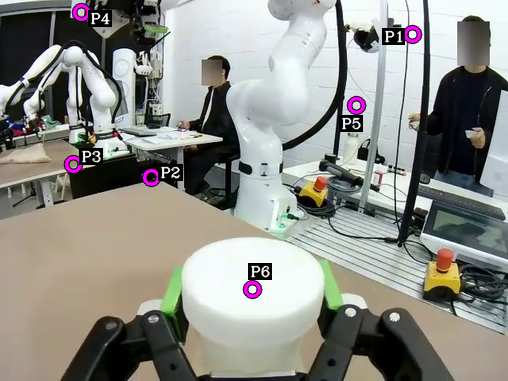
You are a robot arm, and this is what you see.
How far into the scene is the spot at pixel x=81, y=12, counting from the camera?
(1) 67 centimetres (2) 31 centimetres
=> 2
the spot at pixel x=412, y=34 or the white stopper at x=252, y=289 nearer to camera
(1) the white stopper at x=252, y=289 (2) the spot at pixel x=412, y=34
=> 1
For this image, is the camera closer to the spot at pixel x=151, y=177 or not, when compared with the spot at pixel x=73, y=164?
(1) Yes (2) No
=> 2
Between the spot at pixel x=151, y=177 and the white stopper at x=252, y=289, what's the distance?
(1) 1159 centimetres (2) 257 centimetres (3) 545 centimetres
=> 2
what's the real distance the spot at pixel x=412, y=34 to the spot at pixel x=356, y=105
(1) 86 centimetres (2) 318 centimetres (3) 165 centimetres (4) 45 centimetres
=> 1
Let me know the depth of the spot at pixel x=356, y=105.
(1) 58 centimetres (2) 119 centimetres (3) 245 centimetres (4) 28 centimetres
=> 3
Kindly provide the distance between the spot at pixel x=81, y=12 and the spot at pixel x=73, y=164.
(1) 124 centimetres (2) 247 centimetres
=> 1
